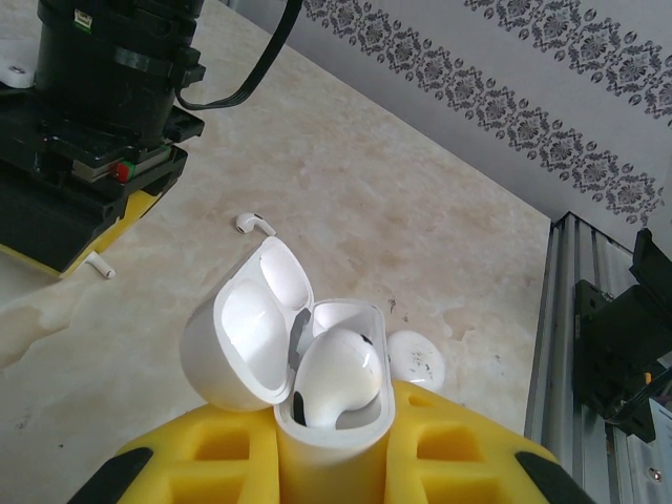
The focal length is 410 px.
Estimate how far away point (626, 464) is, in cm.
31.6
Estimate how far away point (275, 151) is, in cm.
43.1
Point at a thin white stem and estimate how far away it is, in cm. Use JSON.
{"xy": [101, 267], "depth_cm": 25.0}
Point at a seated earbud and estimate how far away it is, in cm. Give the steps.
Pixel: (338, 376)
Edges: (297, 370), (380, 391)
Apparent size = √((380 - 297)² + (391 - 370)²) = 86 px
Physical size ≈ 1.5 cm
Depth = focal length × physical size / apparent size = 410 × 1.5 / 86 = 7.2 cm
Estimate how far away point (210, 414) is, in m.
0.070
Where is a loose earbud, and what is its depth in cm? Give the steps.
Pixel: (252, 223)
Edges: (235, 222), (268, 225)
Apparent size = √((268 - 235)² + (225 - 222)²) = 33 px
Physical size ≈ 2.6 cm
Depth = focal length × physical size / apparent size = 410 × 2.6 / 33 = 32.3 cm
